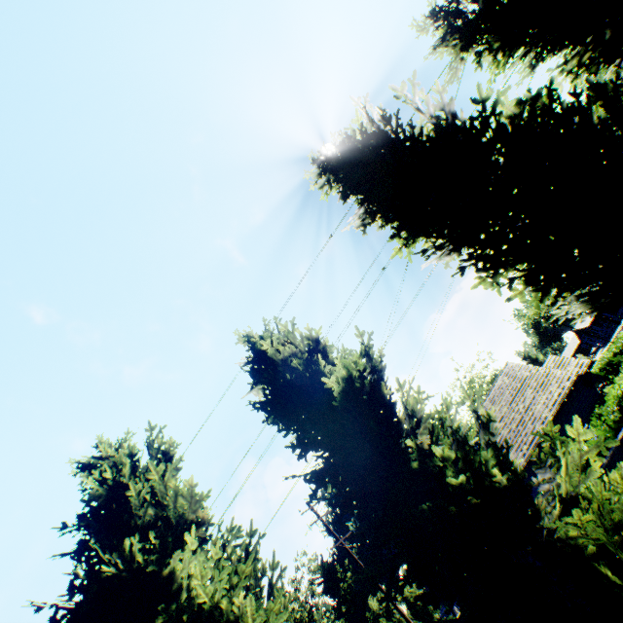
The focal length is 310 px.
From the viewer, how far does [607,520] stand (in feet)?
10.8

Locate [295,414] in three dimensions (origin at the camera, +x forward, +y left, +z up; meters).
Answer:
(6.43, 0.33, -2.12)

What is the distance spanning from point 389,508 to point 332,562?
85.4 m

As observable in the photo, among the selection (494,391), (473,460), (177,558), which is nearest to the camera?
(473,460)

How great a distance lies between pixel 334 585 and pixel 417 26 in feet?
282

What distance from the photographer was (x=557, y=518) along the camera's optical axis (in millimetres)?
4152

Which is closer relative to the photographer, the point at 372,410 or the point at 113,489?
the point at 372,410

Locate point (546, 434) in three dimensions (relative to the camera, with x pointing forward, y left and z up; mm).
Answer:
(19891, -15011, -7863)

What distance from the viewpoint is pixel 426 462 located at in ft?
14.2

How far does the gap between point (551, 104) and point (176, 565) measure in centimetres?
1077

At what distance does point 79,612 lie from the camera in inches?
222

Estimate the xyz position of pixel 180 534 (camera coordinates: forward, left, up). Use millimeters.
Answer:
(7410, 3115, -5314)

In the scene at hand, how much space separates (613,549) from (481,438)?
1995mm

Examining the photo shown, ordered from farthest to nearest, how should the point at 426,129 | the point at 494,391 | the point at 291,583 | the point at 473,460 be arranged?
the point at 291,583 → the point at 494,391 → the point at 426,129 → the point at 473,460

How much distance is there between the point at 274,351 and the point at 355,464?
2.77 metres

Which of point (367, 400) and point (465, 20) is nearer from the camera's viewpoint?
point (367, 400)

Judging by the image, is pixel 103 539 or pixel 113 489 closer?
pixel 103 539

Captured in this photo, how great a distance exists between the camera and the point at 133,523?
695 centimetres

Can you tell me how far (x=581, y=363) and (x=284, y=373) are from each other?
2374 centimetres

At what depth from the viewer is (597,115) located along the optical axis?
5371 mm

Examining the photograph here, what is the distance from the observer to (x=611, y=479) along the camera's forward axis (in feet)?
11.2

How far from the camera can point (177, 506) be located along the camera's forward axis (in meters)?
7.29

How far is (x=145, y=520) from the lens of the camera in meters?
7.34
